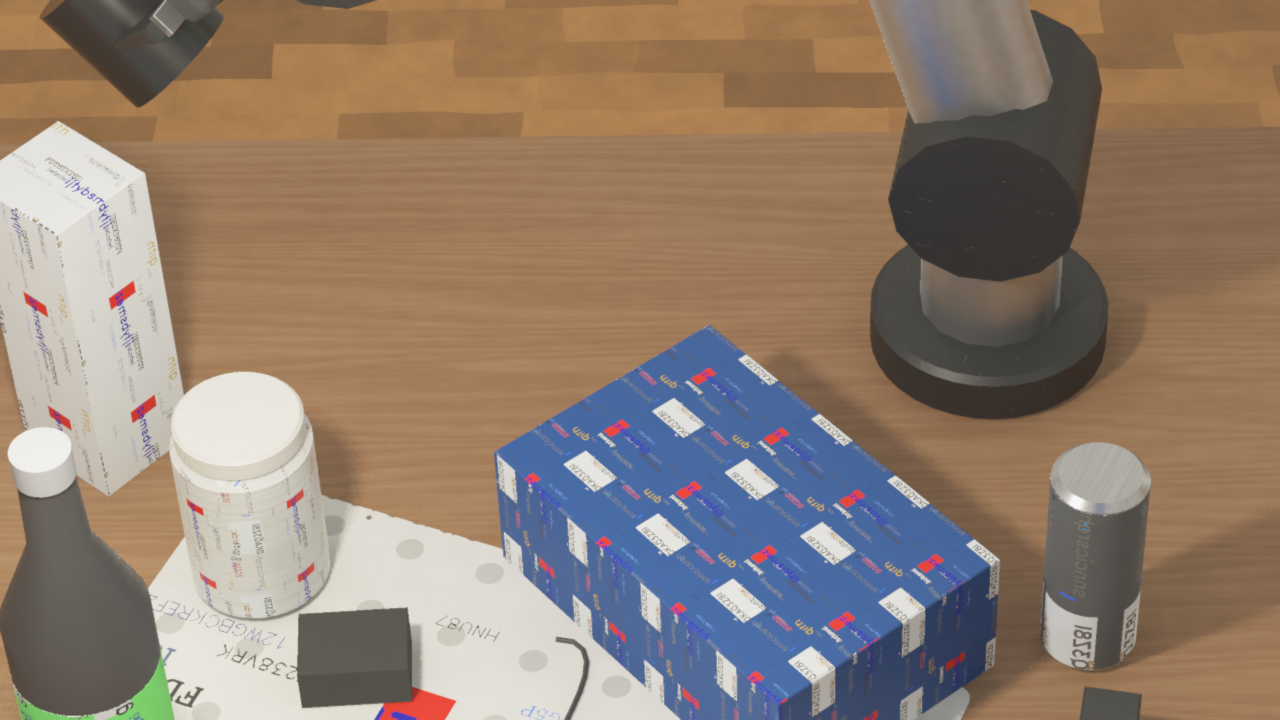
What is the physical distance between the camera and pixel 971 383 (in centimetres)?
206.6

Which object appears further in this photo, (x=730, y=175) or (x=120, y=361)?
(x=730, y=175)

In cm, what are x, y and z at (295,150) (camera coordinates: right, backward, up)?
(-22.4, -228.6, 13.6)

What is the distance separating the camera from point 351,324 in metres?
2.166

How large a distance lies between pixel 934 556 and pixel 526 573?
0.251m

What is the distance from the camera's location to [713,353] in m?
2.010

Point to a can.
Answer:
(1094, 555)

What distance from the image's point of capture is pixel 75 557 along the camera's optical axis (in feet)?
5.598

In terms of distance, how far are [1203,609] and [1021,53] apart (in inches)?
12.93

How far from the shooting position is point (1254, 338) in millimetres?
2130

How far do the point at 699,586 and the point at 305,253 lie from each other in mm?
453

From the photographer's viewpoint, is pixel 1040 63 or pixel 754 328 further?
pixel 754 328

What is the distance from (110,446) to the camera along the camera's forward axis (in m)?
2.046

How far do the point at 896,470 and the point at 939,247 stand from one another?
0.458ft

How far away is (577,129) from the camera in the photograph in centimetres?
356.8

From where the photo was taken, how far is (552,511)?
1.934m

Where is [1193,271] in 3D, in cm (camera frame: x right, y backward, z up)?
(34.2, -217.4, 5.5)
